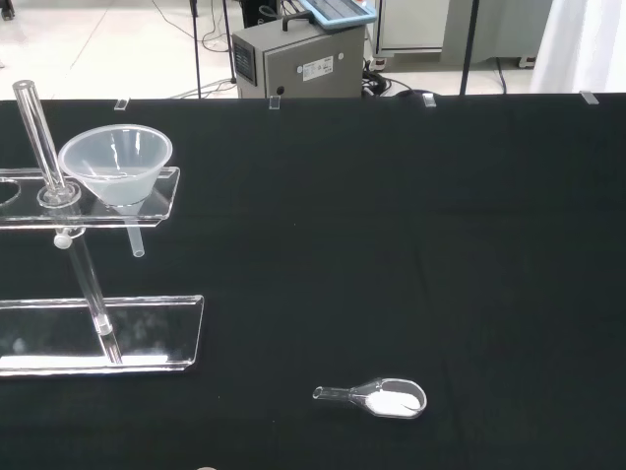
The spot at [209, 414] — depth? (Unit: inches) No need to be exact. Tell me briefly.
Answer:
Measured from the camera, the spot at [209, 414] is 22 inches away.
distance camera the spot at [589, 449]
(Unit: inches) No need to be exact. Tell me briefly.
Answer:
Along the camera's viewing axis, the spot at [589, 449] is 21 inches out.
From where this photo was taken, how far away is the spot at [461, 324]? (Unit: inches) No need to be exact. Tell me briefly.
Answer:
The estimated depth of the spot at [461, 324] from the camera is 26 inches.
Assess if the spot at [181, 32] is at a larger distance from the camera than the spot at [384, 116].
Answer:
Yes.
Work out how far the spot at [216, 128] is from the camera's viewpoint. (Unit: inches) No need to be exact. Tell me briefly.
Answer:
Measured from the camera, the spot at [216, 128] is 39 inches away.
